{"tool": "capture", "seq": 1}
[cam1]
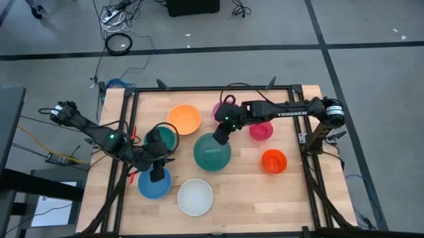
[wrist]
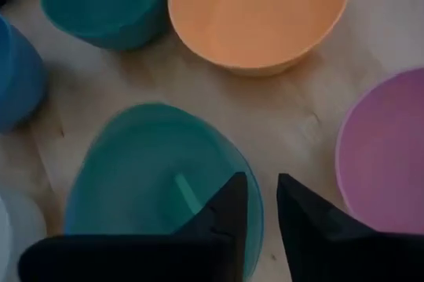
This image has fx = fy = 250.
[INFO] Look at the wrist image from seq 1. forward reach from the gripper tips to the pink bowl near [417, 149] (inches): 4.6
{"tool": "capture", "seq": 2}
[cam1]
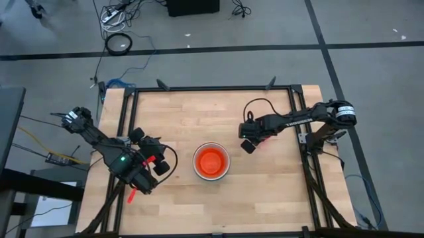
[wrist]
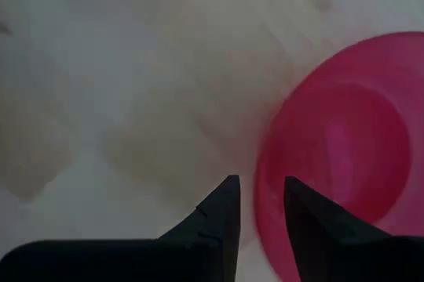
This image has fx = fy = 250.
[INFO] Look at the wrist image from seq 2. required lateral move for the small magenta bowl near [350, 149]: right
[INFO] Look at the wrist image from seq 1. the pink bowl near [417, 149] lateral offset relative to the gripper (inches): 6.1 to the right
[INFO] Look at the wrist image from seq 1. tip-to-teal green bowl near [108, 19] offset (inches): 6.7 to the left, 3.5 up, 10.0 forward
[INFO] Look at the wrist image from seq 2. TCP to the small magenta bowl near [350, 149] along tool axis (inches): 1.7
